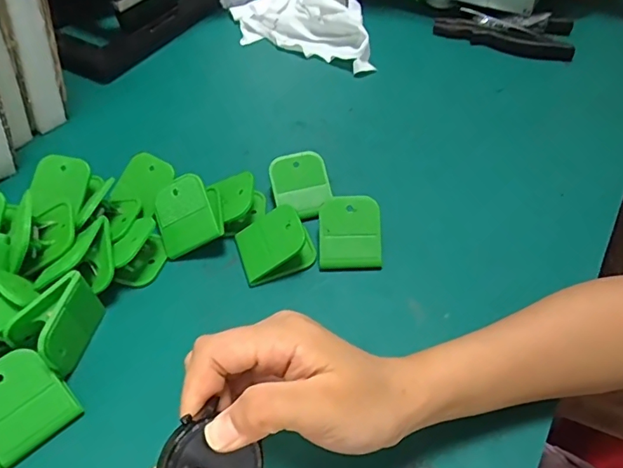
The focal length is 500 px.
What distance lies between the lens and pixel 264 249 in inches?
14.79

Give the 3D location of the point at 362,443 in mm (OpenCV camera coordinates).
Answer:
(23, 92, 219)

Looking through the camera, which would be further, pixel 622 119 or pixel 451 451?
pixel 622 119

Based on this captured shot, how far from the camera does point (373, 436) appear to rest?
0.220 metres

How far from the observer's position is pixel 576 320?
281 millimetres

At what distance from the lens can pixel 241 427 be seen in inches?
8.23

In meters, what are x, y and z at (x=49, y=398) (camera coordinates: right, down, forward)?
(-0.158, 0.100, 0.316)

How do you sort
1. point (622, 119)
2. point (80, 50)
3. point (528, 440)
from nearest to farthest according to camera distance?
point (528, 440)
point (622, 119)
point (80, 50)

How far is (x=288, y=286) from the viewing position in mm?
383

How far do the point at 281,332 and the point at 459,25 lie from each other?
1.514 ft

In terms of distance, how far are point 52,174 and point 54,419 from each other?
0.204m

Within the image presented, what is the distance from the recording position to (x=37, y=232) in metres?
0.373

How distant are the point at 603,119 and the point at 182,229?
0.403 m

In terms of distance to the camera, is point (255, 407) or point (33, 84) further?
point (33, 84)

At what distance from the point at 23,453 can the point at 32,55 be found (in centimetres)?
32.3

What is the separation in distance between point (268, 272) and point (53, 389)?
152 millimetres

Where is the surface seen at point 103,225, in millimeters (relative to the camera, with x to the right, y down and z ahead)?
(-151, -6, 376)

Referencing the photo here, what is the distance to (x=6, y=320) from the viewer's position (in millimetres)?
317

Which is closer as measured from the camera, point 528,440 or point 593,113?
point 528,440

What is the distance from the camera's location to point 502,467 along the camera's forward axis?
0.935ft

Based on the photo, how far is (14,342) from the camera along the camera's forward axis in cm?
32.2

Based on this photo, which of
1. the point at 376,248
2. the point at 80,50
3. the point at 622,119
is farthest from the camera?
the point at 80,50

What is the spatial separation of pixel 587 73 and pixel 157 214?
0.445 m
